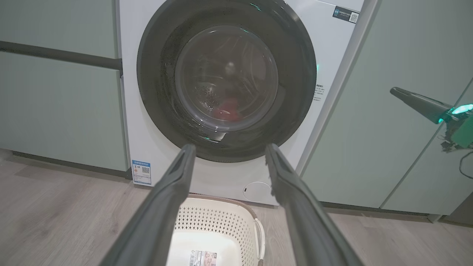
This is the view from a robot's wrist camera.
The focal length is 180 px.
For my lab report, what is the width of the blue sticker at (141, 172)?
Answer: 3.0 inches or so.
What's the camera's distance to the washing machine door at (159, 74)?
Answer: Approximately 19.9 inches.
How far is the washing machine door at (159, 74) from the red clothes at (229, 108)?
Answer: Around 9.0 inches.
